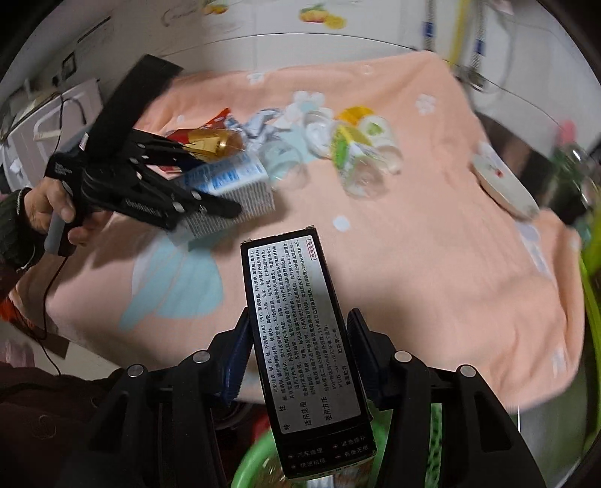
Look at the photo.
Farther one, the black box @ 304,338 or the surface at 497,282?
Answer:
surface at 497,282
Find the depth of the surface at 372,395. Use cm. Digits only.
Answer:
7.2
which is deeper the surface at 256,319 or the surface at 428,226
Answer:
surface at 428,226
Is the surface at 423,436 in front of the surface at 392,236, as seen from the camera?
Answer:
yes
